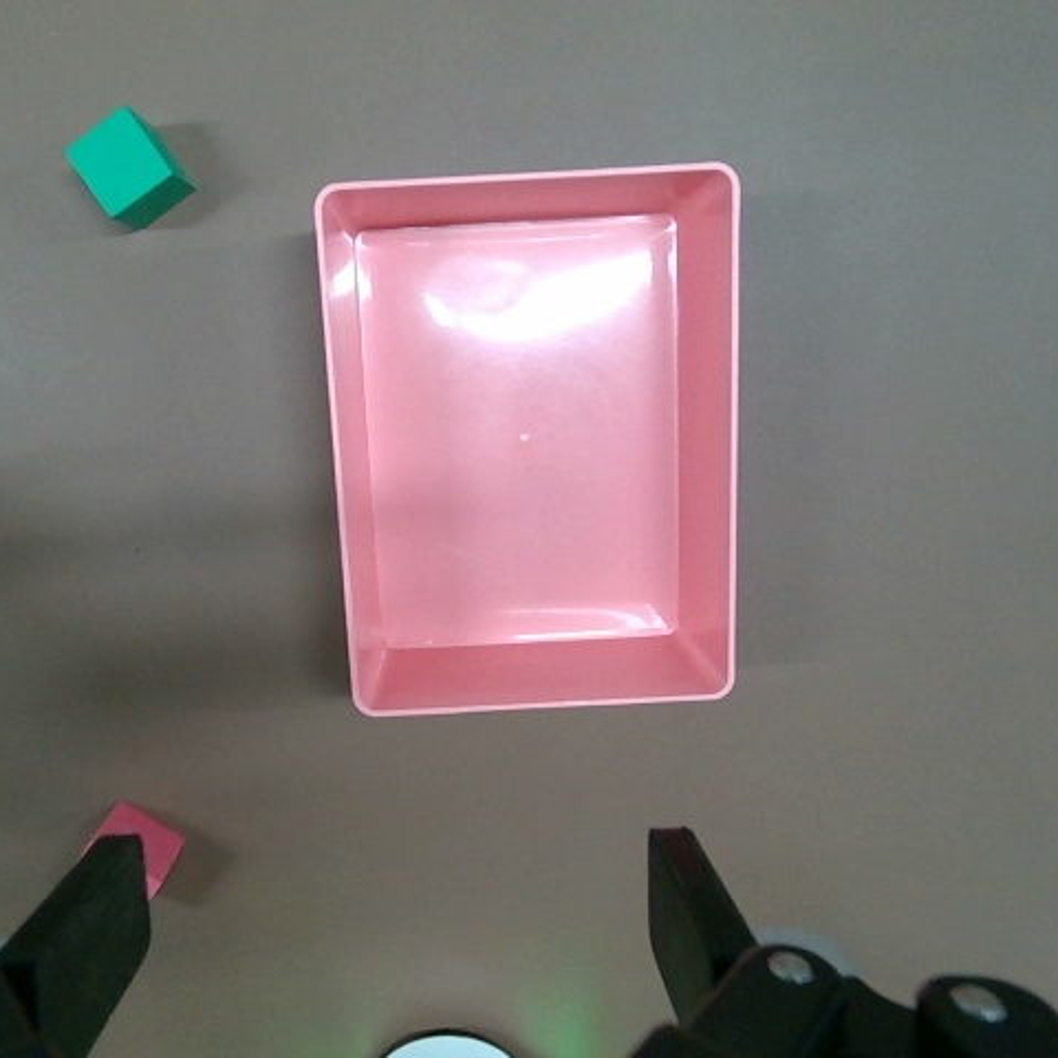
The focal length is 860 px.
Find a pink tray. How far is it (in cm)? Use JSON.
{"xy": [534, 329], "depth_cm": 59.4}
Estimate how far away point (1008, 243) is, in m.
0.579
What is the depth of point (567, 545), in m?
0.624
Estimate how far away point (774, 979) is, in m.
0.102
